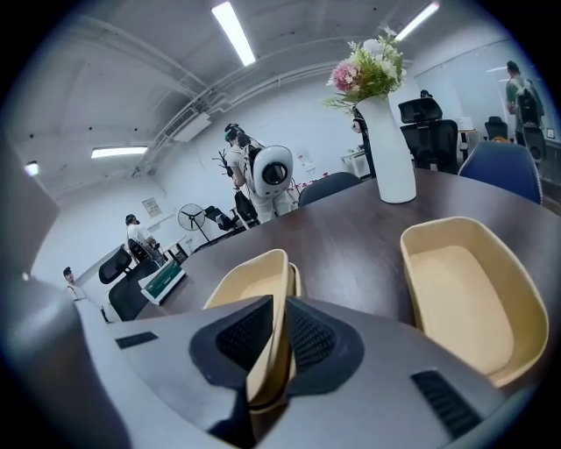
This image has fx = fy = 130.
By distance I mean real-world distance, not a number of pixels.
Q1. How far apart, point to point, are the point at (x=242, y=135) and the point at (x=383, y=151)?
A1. 1150 millimeters.

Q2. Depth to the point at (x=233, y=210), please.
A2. 3271 millimeters.

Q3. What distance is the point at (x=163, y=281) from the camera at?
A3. 353 millimeters.

